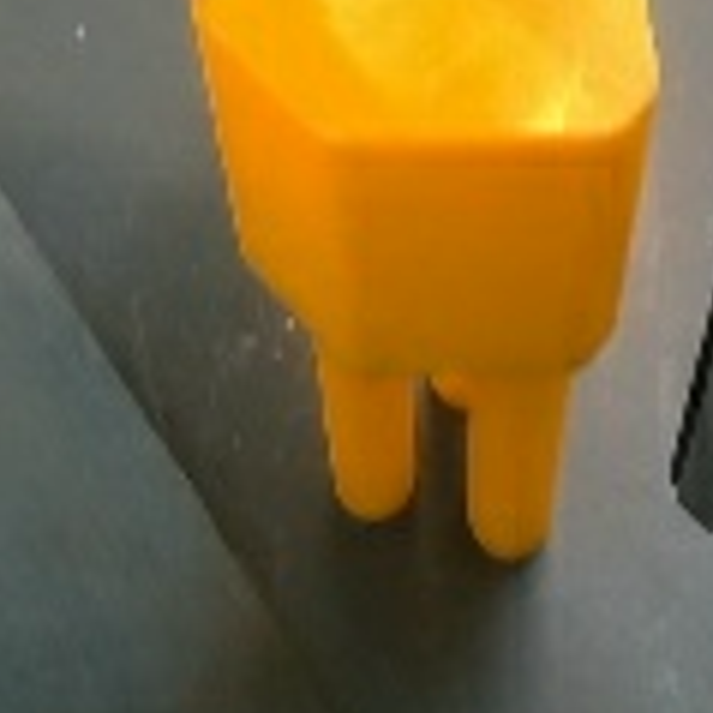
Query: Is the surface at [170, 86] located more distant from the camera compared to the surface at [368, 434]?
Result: yep
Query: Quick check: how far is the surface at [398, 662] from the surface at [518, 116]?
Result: around 4.0 inches
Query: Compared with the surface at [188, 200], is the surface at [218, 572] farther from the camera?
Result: nope
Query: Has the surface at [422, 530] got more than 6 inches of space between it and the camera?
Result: yep
